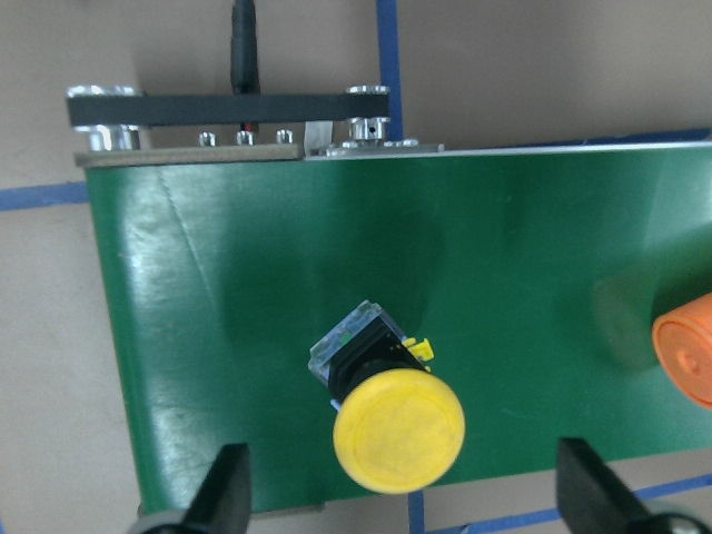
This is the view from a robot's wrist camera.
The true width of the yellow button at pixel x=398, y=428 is 0.04 metres.
